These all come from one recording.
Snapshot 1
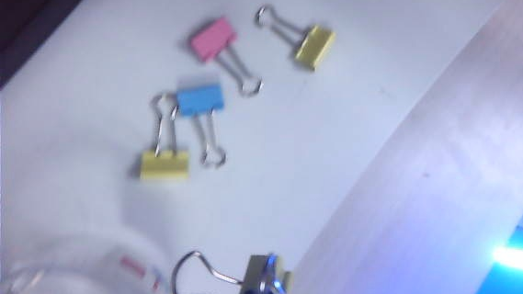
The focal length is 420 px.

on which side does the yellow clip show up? left
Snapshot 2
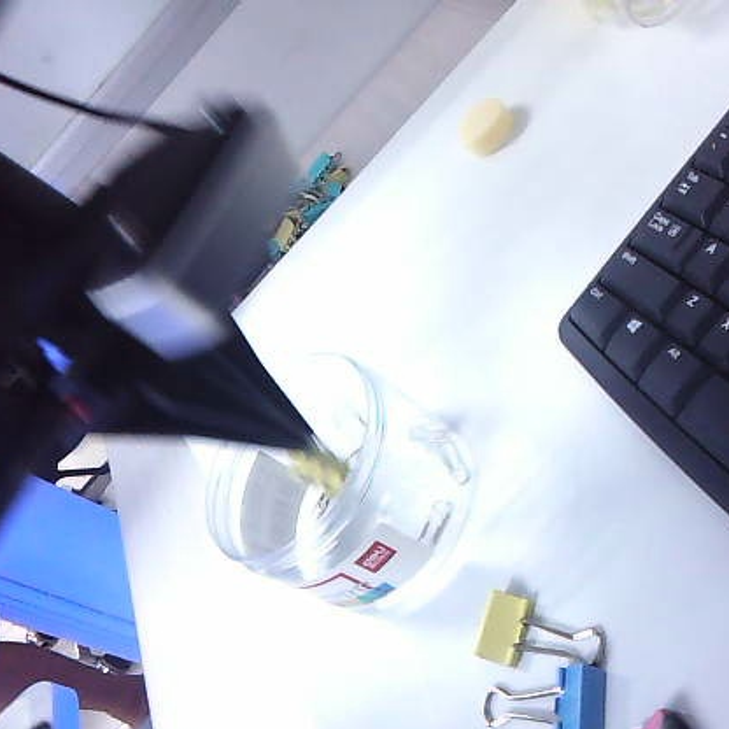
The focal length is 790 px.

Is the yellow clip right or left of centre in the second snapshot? right
